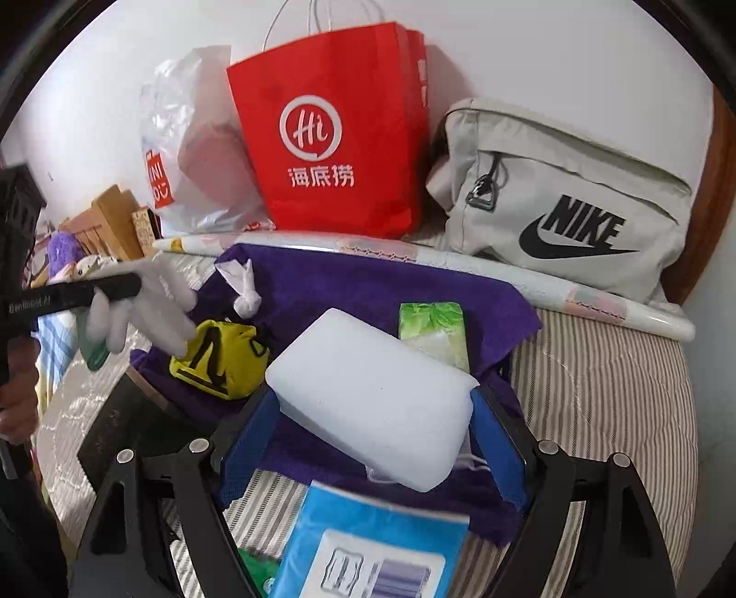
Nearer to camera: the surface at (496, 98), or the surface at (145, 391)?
the surface at (145, 391)
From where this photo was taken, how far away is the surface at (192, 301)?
0.196 meters
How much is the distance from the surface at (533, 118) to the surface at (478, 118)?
0.059 meters
